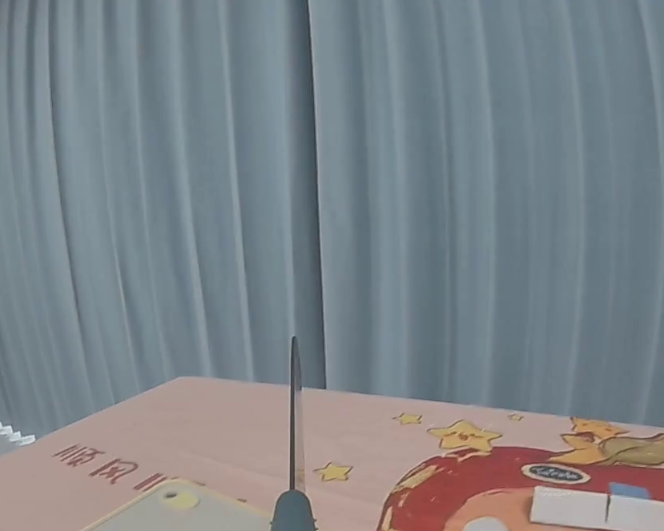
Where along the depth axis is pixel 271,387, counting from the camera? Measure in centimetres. 64.8 cm.
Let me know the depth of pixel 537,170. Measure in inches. 37.6 in.
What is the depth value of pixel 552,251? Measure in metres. 0.941 m.
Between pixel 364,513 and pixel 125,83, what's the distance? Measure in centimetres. 165.3 cm.
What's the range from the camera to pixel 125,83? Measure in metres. 1.453 m.
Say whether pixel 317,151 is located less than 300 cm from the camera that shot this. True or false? True.
